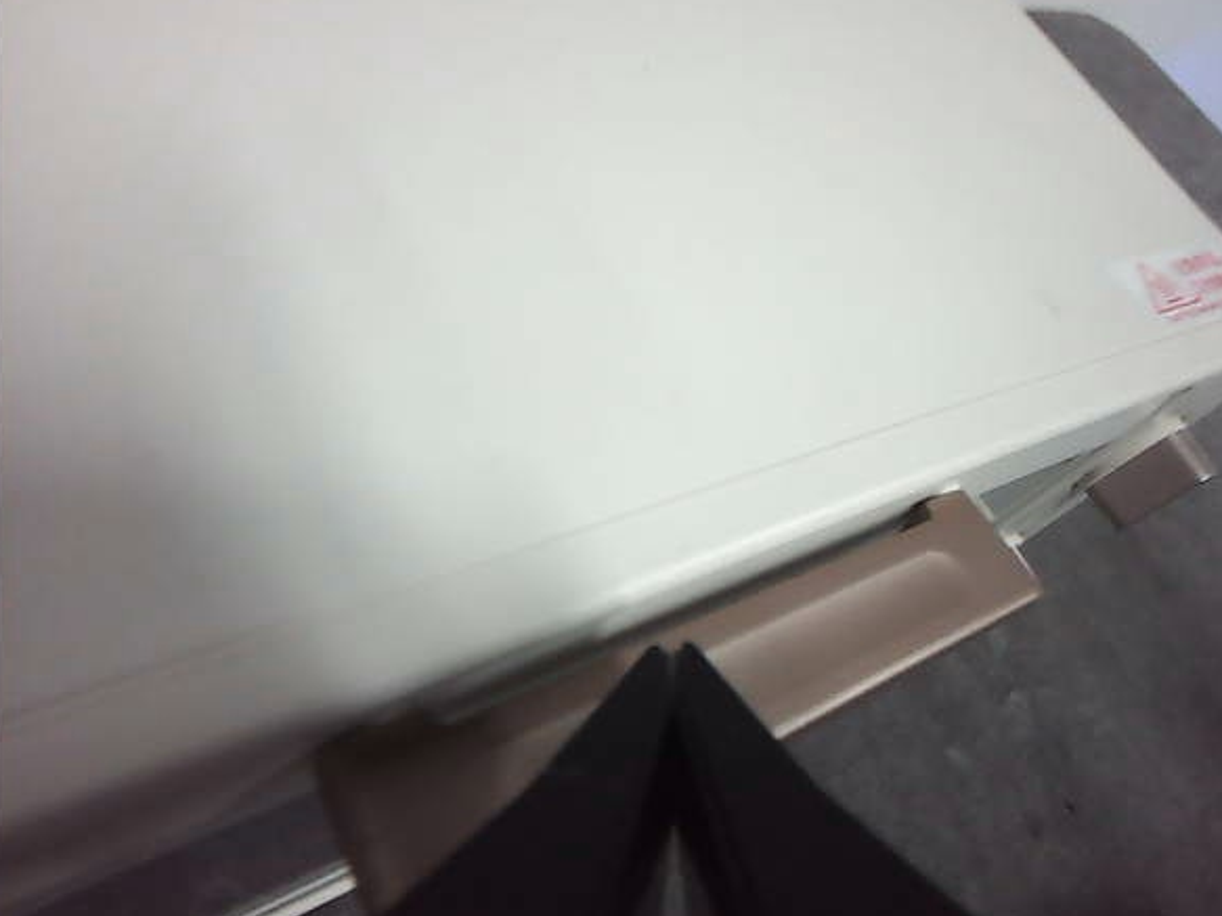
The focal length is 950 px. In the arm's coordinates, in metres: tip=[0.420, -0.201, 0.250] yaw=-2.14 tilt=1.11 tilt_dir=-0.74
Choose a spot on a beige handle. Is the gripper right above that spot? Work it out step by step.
Beige handle: pixel (868, 631)
Where the gripper would land: (647, 718)
Gap right in the image ~ 0.045 m
Gap up in the image ~ 0.029 m
Image right, in the arm's axes = (cos(yaw), sin(yaw)) = (cos(-2.14), sin(-2.14)) = (-0.539, -0.842)
Image up, in the arm's axes = (-sin(yaw), cos(yaw)) = (0.842, -0.539)
Move = gap right * image right + gap up * image up = 0.045 * (-0.539, -0.842) + 0.029 * (0.842, -0.539) = (0.000, -0.054) m
New position = tip + move = (0.420, -0.201) + (0.000, -0.054) = (0.420, -0.255) m
Distance to move = sqrt(0.000**2 + (-0.054)**2) = 0.054 m
Lined up (within 0.02 m)? 0.054 >= 0.02, so no
